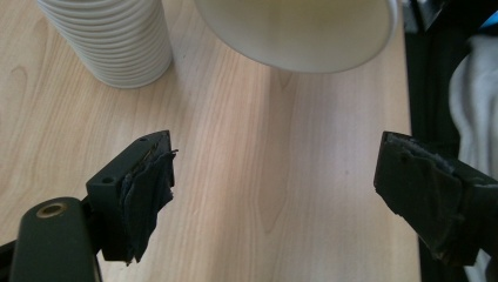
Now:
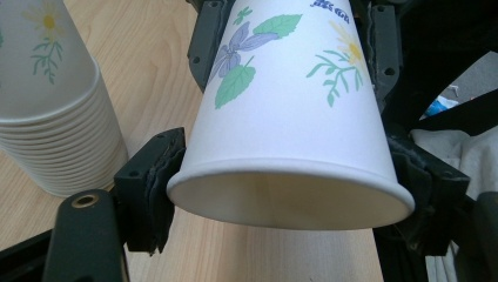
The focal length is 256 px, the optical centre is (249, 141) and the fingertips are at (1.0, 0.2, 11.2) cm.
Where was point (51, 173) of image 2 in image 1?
[101, 59]
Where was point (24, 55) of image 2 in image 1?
out of view
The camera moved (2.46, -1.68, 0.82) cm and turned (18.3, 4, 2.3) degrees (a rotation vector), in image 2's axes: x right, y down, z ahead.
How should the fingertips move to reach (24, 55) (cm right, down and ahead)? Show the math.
Match in image 1: out of view, so can't triangulate
Depth ≈ 11.5 cm
Right of the camera = (x - centre x) · depth / focal length = (24 - 249) · 11.5 / 256 = -10.1 cm
Down from the camera = (y - centre y) · depth / focal length = (55 - 141) · 11.5 / 256 = -3.9 cm
Offset = (right, down, depth) - fingertips = (-10.1, -3.9, 11.5) - (1.0, 0.2, 11.2) = (-11.1, -4.1, 0.3) cm
Between the fingers? no
